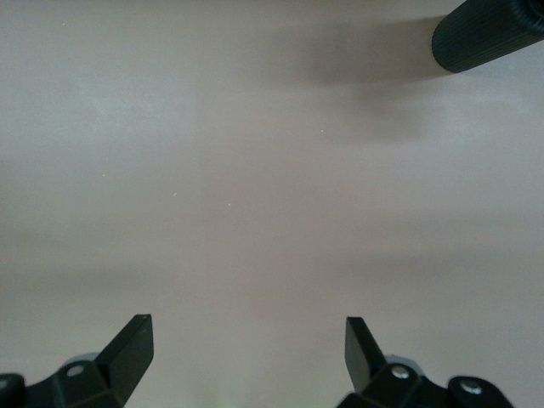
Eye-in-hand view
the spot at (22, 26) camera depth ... 53.9 cm.
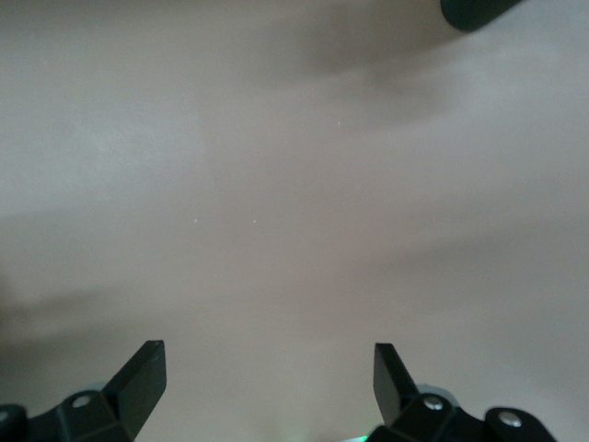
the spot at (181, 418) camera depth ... 66.0 cm.
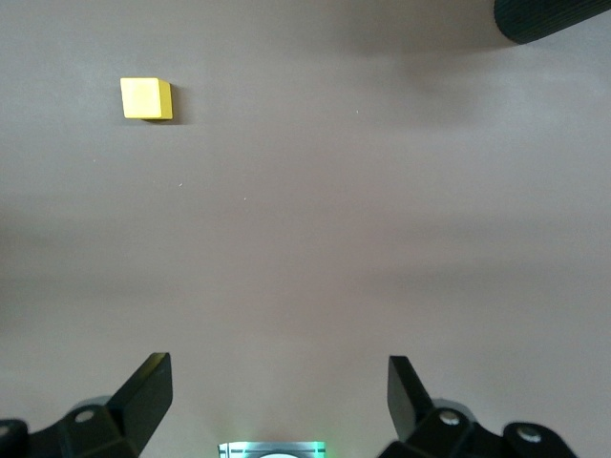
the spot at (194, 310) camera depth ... 60.4 cm.
